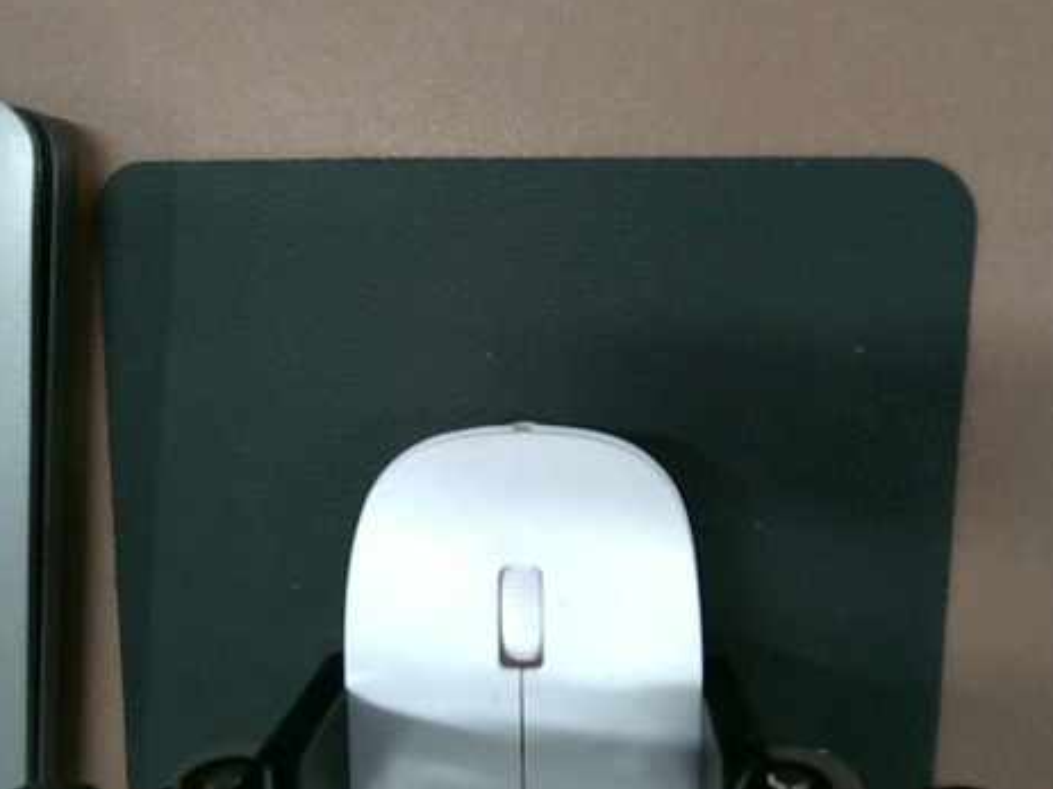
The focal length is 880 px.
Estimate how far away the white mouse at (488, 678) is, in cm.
14.9
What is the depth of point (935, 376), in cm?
15.2
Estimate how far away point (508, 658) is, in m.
0.15
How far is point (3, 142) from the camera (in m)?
0.16
